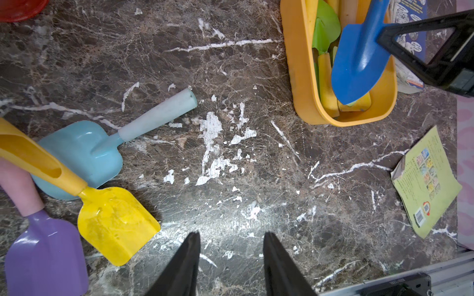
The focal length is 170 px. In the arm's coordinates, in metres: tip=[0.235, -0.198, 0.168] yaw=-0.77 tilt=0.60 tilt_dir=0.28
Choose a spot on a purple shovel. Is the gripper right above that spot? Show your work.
Purple shovel: pixel (45, 261)
Going straight down, the gripper lands at: (197, 188)
Offset right in the image ≈ -0.166 m
Offset up in the image ≈ -0.065 m
Image right, in the arm's axes = (cos(yaw), sin(yaw)) = (cos(-0.77), sin(-0.77)) = (0.718, -0.696)
Image up, in the arm's axes = (-sin(yaw), cos(yaw)) = (0.696, 0.718)
Move = offset right * image right + offset up * image up = -0.166 * (0.718, -0.696) + (-0.065) * (0.696, 0.718) = (-0.164, 0.069) m
Target = tip + move = (0.235, -0.198) + (-0.164, 0.069) = (0.071, -0.129) m
Distance to move = sqrt((-0.164)^2 + 0.069^2) = 0.178 m
Lined up (within 0.02 m)? 0.178 >= 0.02, so no
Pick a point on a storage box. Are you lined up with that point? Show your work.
Storage box: pixel (306, 102)
Going straight down, the gripper lands at: (197, 188)
Offset right in the image ≈ 0.152 m
Offset up in the image ≈ 0.119 m
Image right, in the arm's axes = (cos(yaw), sin(yaw)) = (cos(-0.77), sin(-0.77)) = (0.718, -0.696)
Image up, in the arm's axes = (-sin(yaw), cos(yaw)) = (0.696, 0.718)
Move = offset right * image right + offset up * image up = 0.152 * (0.718, -0.696) + 0.119 * (0.696, 0.718) = (0.192, -0.020) m
Target = tip + move = (0.235, -0.198) + (0.192, -0.020) = (0.427, -0.218) m
Distance to move = sqrt(0.192^2 + (-0.020)^2) = 0.193 m
Lined up (within 0.02 m)? 0.193 >= 0.02, so no
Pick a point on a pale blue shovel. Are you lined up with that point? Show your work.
Pale blue shovel: pixel (81, 144)
Going straight down, the gripper lands at: (197, 188)
Offset right in the image ≈ -0.136 m
Offset up in the image ≈ 0.059 m
Image right, in the arm's axes = (cos(yaw), sin(yaw)) = (cos(-0.77), sin(-0.77)) = (0.718, -0.696)
Image up, in the arm's axes = (-sin(yaw), cos(yaw)) = (0.696, 0.718)
Move = offset right * image right + offset up * image up = -0.136 * (0.718, -0.696) + 0.059 * (0.696, 0.718) = (-0.057, 0.137) m
Target = tip + move = (0.235, -0.198) + (-0.057, 0.137) = (0.178, -0.061) m
Distance to move = sqrt((-0.057)^2 + 0.137^2) = 0.148 m
Lined up (within 0.02 m)? 0.148 >= 0.02, so no
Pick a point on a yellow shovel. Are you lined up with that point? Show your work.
Yellow shovel: pixel (117, 226)
Going straight down, the gripper lands at: (197, 188)
Offset right in the image ≈ -0.100 m
Offset up in the image ≈ -0.041 m
Image right, in the arm's axes = (cos(yaw), sin(yaw)) = (cos(-0.77), sin(-0.77)) = (0.718, -0.696)
Image up, in the arm's axes = (-sin(yaw), cos(yaw)) = (0.696, 0.718)
Move = offset right * image right + offset up * image up = -0.100 * (0.718, -0.696) + (-0.041) * (0.696, 0.718) = (-0.100, 0.040) m
Target = tip + move = (0.235, -0.198) + (-0.100, 0.040) = (0.135, -0.158) m
Distance to move = sqrt((-0.100)^2 + 0.040^2) = 0.108 m
Lined up (within 0.02 m)? 0.108 >= 0.02, so no
